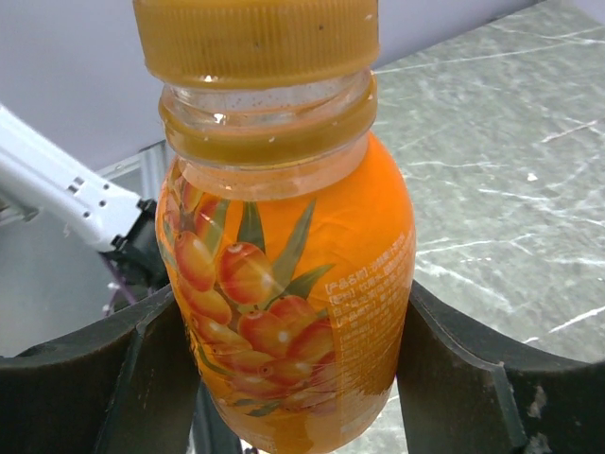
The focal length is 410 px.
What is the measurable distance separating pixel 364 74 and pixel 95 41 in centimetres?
63.1

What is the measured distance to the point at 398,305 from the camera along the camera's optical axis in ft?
0.31

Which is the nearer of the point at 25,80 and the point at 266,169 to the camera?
the point at 266,169

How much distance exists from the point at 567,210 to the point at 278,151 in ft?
1.76

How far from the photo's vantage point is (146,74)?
636 millimetres

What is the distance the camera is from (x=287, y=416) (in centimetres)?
10.1

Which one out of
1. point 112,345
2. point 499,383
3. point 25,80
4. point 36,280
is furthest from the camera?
point 36,280

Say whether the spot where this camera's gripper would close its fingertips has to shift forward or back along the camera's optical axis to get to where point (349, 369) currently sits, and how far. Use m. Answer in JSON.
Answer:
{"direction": "back", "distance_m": 0.057}

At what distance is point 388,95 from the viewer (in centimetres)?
67.3

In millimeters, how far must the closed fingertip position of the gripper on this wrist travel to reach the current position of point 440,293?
367

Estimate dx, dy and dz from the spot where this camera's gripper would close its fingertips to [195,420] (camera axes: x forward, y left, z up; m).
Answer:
(0.313, 0.119, -0.198)

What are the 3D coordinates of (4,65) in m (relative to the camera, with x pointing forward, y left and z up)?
(0.565, 0.406, 0.219)

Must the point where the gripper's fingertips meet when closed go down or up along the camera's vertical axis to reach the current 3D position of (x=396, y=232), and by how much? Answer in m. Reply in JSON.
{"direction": "up", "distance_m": 0.017}

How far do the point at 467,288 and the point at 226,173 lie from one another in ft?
1.49

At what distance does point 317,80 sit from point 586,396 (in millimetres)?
52

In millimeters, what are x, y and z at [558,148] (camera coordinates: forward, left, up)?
(538, -345, 105)

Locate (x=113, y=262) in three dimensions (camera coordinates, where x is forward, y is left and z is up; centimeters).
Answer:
(46.2, 21.0, -3.9)

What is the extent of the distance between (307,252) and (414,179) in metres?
0.53

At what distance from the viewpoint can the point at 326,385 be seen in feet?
0.31

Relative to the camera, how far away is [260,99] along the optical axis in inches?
2.40

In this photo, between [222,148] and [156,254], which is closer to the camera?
[222,148]

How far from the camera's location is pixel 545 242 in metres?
0.47

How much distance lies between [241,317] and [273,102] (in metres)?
0.04

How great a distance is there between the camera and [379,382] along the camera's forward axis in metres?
0.11

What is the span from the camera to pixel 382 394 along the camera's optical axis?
116 mm

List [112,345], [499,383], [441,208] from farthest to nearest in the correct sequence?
[441,208], [112,345], [499,383]
